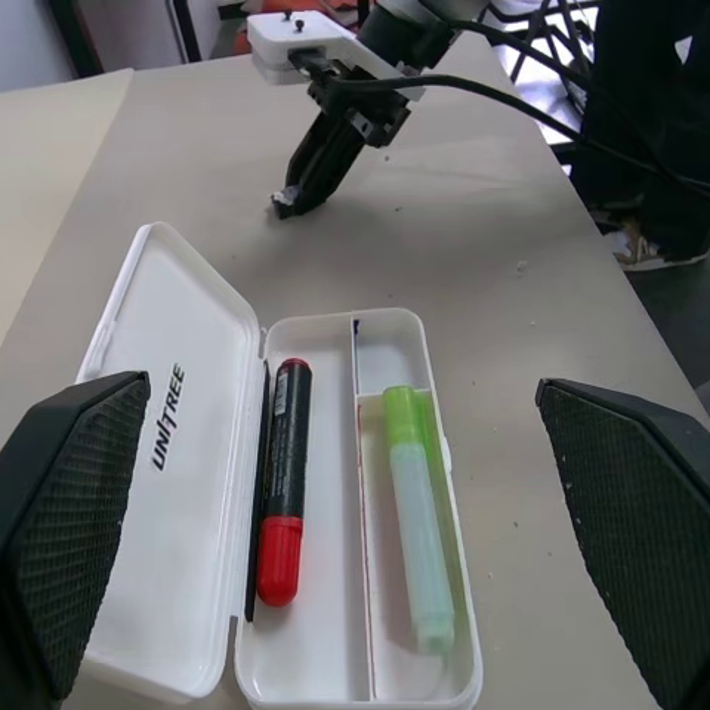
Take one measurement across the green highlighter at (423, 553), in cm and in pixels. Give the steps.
Physical size ≈ 11.6 cm
Edges: (403, 387), (436, 653)
Size in the image = √((436 − 403)² + (653 − 387)²) = 268 px
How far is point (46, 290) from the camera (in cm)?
41.0
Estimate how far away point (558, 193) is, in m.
0.395
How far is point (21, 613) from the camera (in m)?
0.060
